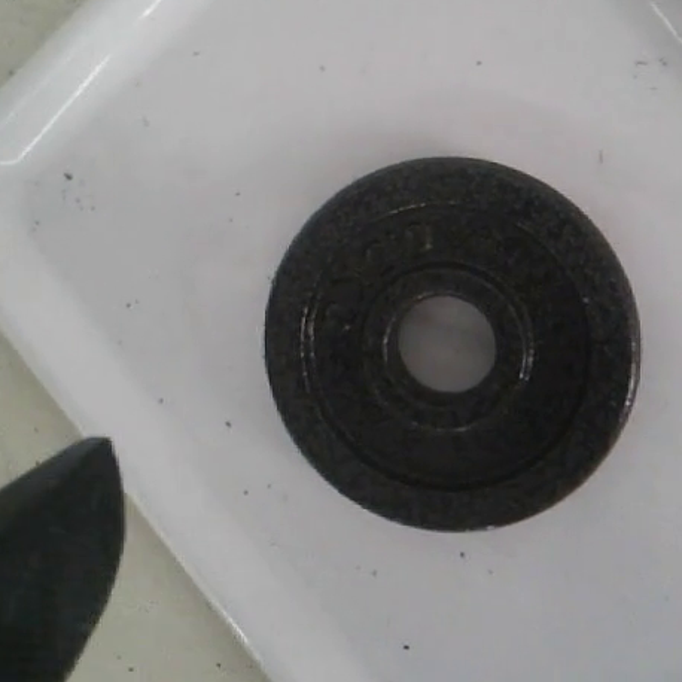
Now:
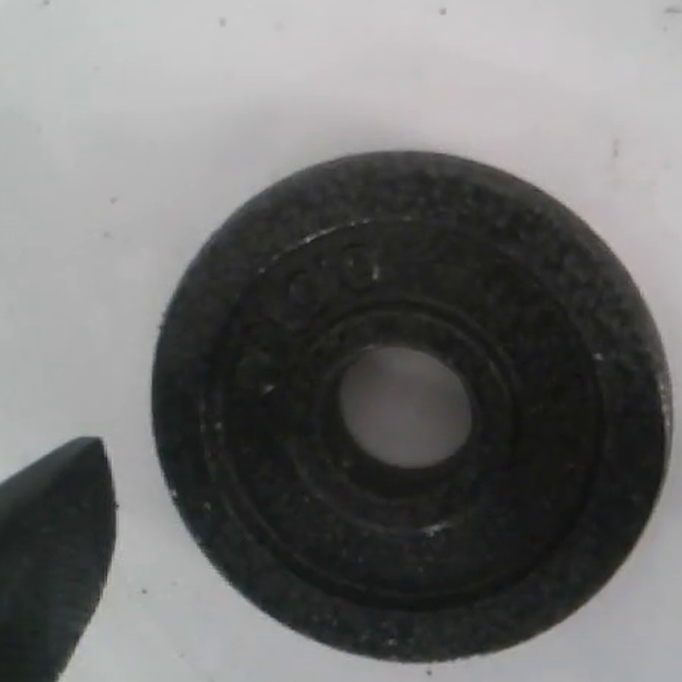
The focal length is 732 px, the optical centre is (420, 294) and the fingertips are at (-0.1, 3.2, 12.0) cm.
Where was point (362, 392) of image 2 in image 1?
[414, 335]
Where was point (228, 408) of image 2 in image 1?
[318, 342]
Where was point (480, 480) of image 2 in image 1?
[501, 391]
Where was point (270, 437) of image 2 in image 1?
[348, 363]
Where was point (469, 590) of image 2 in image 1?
[493, 475]
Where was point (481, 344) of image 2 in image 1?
[503, 293]
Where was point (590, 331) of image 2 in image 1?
[580, 281]
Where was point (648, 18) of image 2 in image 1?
[623, 69]
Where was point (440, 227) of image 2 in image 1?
[474, 209]
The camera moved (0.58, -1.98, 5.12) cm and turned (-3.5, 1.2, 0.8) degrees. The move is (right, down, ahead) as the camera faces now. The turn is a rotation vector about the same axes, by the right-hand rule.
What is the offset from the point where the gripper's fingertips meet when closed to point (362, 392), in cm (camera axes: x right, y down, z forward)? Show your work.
Same point in image 1: (414, 335)
Lens distortion: small
Corrected for the turn = (414, 335) rotated by (3.5, -1.2, -0.8) degrees = (399, 290)
Parallax in y = 290 - 392 = -102 px
Pixels from centre = 290 - 294 = -4 px
Depth = (focal length * move down - pixels from centre * move ahead) / parallax = (732 * (-1.98) - (-4) * 5.12) / (-102) = (-1449.36 - (-20.48)) / (-102) = -1428.88 / (-102) = 14.0 cm
Right of the camera = (x - centre x) * depth / focal length = (362 - 420) * 14.0 / 732 = -1.1 cm
Down from the camera = (y - centre y) * depth / focal length = (392 - 294) * 14.0 / 732 = 1.9 cm
Offset = (right, down, depth) - fingertips = (-1.1, 1.9, 14.0) - (-0.1, 3.2, 12.0) = (-1.0, -1.3, 2.0) cm
Between the fingers? no
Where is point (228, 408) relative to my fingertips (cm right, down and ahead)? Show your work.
Same point in image 1: (318, 342)
Lens distortion: small
Corrected for the turn = (318, 342) rotated by (3.5, -1.2, -0.8) degrees = (303, 299)
Parallax in y = 299 - 408 = -109 px
Pixels from centre = 299 - 294 = 5 px
Depth = (focal length * move down - pixels from centre * move ahead) / parallax = (732 * (-1.98) - 5 * 5.12) / (-109) = (-1449.36 - 25.6) / (-109) = -1474.96 / (-109) = 13.5 cm
Right of the camera = (x - centre x) * depth / focal length = (228 - 420) * 13.5 / 732 = -3.5 cm
Down from the camera = (y - centre y) * depth / focal length = (408 - 294) * 13.5 / 732 = 2.1 cm
Offset = (right, down, depth) - fingertips = (-3.5, 2.1, 13.5) - (-0.1, 3.2, 12.0) = (-3.4, -1.1, 1.5) cm
Between the fingers? no
